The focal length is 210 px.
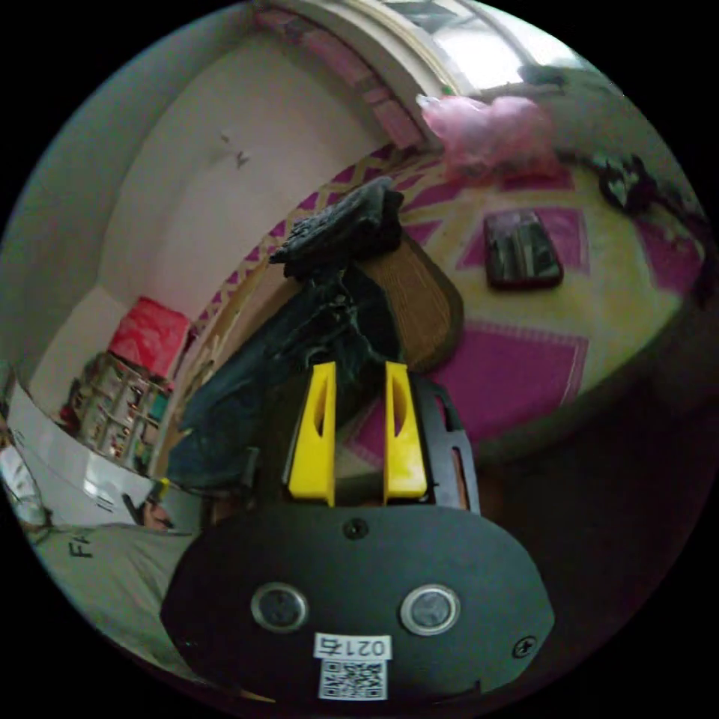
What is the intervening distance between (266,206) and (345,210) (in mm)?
1759

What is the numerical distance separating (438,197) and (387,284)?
34.7cm

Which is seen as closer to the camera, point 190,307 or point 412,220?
point 412,220

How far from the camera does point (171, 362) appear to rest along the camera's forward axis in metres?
2.152

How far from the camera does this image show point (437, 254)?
322 mm

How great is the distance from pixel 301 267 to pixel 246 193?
5.927ft

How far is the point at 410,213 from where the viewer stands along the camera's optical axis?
0.467 meters

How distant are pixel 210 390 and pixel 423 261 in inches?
31.19

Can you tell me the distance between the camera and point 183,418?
2.430 feet

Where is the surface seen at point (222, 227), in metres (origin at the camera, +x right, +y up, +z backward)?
(-1.403, 1.363, -1.592)

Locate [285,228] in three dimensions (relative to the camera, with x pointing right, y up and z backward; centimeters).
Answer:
(-71.6, 126.4, -167.7)

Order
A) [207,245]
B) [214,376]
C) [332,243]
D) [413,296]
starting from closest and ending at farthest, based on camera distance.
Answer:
[413,296]
[332,243]
[214,376]
[207,245]

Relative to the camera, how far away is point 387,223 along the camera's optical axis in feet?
1.255

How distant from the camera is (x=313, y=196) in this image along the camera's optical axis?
1.473 metres

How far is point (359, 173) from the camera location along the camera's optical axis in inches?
52.12

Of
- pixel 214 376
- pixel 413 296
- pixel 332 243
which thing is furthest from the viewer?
pixel 214 376

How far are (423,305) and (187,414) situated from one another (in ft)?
3.263

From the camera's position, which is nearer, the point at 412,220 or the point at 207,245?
the point at 412,220

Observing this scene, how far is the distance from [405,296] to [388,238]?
0.159 metres

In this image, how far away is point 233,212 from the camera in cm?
149.7

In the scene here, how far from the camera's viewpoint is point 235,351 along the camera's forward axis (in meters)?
0.657

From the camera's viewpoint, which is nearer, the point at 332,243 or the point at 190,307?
the point at 332,243

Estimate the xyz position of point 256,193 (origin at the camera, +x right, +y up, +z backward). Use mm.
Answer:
(-949, 1522, -1401)
